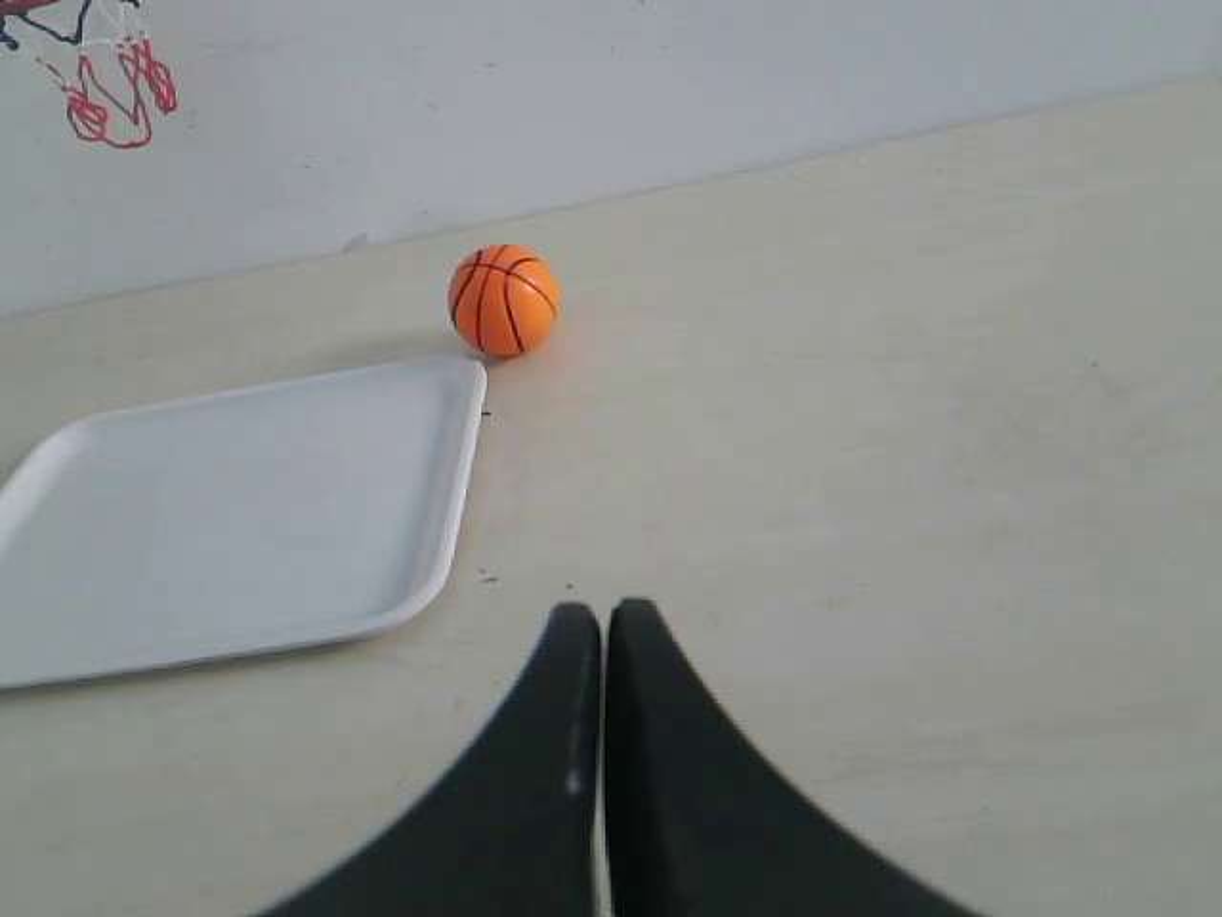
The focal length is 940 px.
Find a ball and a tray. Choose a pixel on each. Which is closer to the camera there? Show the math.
Ball: at (506, 298), depth ≈ 49.9 cm
Tray: at (115, 633), depth ≈ 40.6 cm
Compare the depths: 40.6 < 49.9
Answer: tray
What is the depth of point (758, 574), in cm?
35.6
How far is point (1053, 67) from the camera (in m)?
0.625
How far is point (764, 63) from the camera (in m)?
0.625
